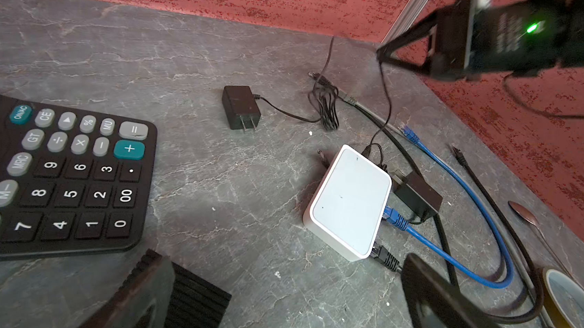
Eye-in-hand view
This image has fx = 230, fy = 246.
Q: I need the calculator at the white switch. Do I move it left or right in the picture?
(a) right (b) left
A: a
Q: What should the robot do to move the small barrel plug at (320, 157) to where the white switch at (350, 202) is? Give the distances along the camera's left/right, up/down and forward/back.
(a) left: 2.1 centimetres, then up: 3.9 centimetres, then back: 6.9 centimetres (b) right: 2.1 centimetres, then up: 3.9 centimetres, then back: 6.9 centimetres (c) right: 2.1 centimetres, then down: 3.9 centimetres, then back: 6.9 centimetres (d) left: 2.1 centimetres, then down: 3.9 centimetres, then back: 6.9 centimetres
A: c
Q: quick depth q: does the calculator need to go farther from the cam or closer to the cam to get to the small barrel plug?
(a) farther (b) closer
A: a
